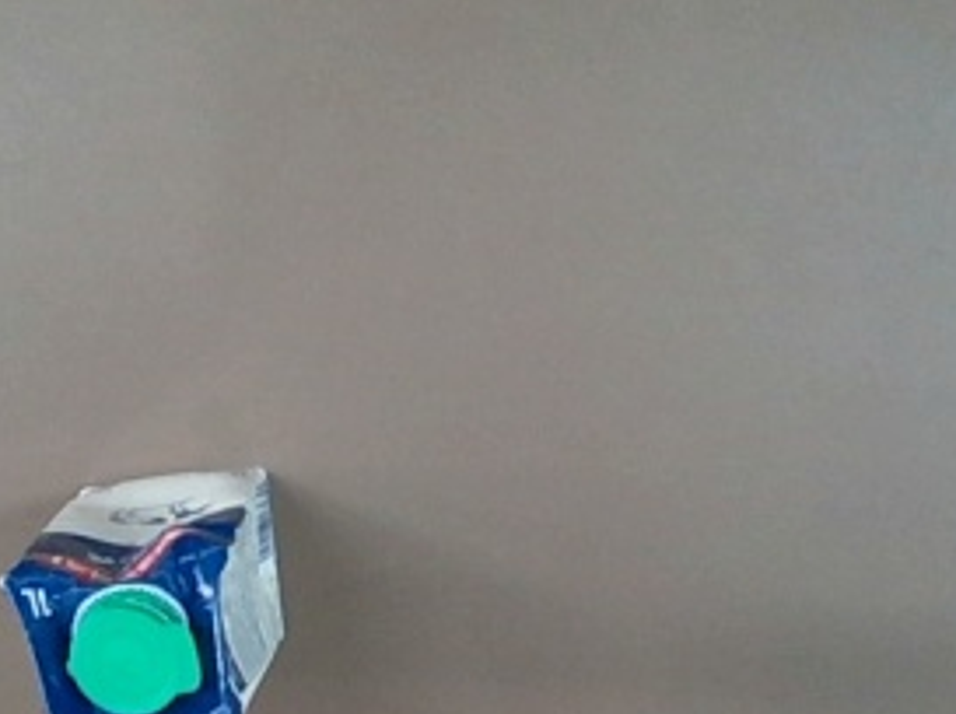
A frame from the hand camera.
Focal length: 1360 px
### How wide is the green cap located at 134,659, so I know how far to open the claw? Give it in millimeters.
34 mm

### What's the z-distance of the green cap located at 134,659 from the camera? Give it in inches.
13.7 in

